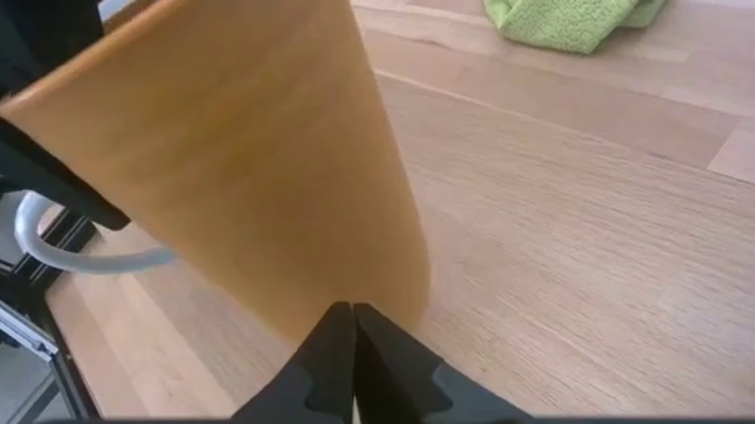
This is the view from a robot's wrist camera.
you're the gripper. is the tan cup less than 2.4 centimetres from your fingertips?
no
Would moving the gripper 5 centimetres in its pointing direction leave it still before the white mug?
yes
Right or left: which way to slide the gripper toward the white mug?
left
